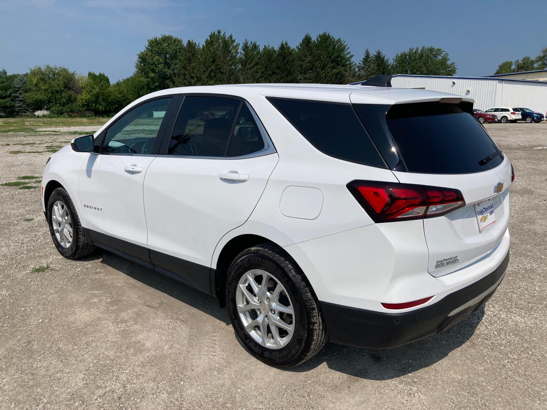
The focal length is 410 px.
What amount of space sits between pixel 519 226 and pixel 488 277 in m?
4.12

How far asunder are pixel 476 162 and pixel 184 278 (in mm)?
2240

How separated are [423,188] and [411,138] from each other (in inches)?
12.7

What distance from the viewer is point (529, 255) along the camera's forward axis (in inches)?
190

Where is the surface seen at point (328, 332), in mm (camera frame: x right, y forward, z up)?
(326, 2459, -761)

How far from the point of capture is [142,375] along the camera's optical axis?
107 inches

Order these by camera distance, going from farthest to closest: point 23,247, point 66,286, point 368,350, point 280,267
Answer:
point 23,247
point 66,286
point 368,350
point 280,267

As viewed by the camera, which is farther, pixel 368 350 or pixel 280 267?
pixel 368 350

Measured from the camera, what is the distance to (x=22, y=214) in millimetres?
6738

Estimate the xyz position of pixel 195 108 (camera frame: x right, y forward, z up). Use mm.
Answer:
(-625, 3279, 772)

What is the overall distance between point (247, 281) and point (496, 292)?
2.62 m

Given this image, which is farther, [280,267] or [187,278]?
[187,278]

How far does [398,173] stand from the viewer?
7.01 feet

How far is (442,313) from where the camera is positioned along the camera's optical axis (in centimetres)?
228

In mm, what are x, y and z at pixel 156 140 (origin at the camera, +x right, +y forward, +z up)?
(-989, 3469, 543)

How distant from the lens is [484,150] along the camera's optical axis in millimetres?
2656

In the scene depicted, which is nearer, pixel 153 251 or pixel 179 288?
pixel 153 251

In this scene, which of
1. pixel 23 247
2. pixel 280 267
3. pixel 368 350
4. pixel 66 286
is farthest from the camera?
pixel 23 247

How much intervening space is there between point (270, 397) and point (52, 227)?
3.55m

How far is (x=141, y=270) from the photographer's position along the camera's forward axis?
4500mm

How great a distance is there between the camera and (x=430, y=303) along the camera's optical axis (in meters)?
2.22

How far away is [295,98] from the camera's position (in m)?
2.67

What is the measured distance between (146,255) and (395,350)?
7.01 feet
